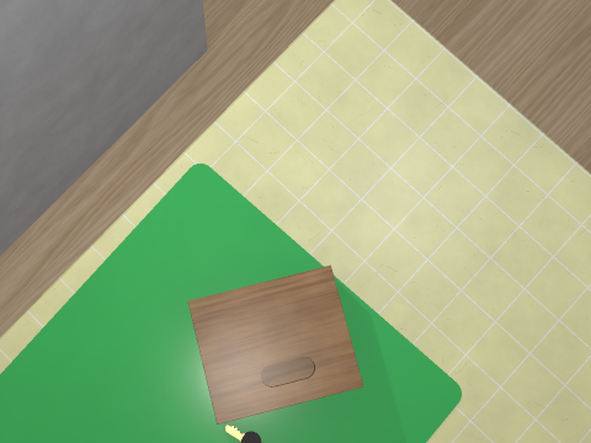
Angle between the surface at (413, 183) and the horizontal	0°
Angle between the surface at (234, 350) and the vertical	90°
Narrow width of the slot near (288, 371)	0.020 m
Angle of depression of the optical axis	80°
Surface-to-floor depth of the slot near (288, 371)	0.010 m
